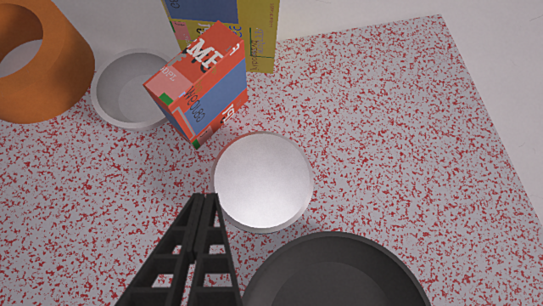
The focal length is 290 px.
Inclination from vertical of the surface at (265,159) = 90°
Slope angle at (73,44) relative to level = 90°
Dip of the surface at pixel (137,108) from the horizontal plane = 0°
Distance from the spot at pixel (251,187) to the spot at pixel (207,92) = 8.0cm
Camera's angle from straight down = 17°
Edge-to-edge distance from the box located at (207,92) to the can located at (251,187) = 2.5cm
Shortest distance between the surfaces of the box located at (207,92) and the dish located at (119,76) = 0.8cm
